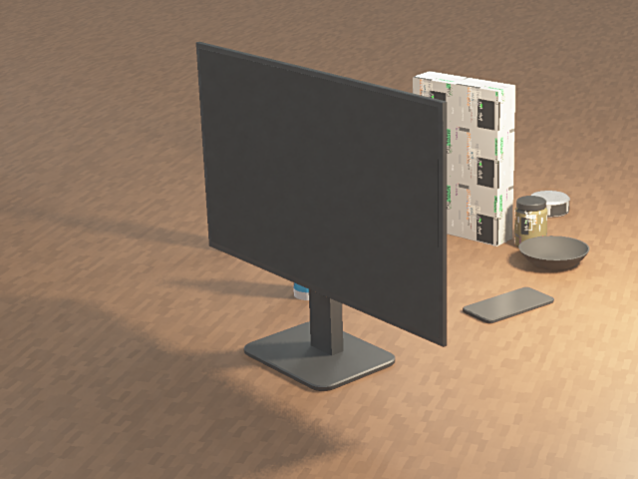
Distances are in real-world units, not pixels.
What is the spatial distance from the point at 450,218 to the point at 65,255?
781mm

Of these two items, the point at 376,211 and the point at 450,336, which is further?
the point at 450,336

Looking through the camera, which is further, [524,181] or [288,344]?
[524,181]

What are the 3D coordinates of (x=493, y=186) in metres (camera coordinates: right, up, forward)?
(0.343, 0.105, 2.656)

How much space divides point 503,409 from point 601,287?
52.4cm

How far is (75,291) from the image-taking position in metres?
2.542

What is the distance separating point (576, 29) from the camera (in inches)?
183.15

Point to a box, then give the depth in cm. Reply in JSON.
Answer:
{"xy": [477, 154], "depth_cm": 266.2}

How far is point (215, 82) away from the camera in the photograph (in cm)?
226.7

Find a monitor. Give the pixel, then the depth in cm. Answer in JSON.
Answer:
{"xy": [327, 204], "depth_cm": 210.9}

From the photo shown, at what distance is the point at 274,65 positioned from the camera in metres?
2.128

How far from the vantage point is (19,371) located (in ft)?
7.288

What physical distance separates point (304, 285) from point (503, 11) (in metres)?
3.019

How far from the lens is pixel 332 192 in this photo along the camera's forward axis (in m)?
2.091

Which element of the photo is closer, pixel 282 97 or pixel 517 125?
pixel 282 97

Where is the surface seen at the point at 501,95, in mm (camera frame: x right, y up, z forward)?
(351, 276, 2596)

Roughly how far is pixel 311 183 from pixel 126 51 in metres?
2.570

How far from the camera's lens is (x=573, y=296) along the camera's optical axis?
8.006ft

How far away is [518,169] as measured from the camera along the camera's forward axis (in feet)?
10.405
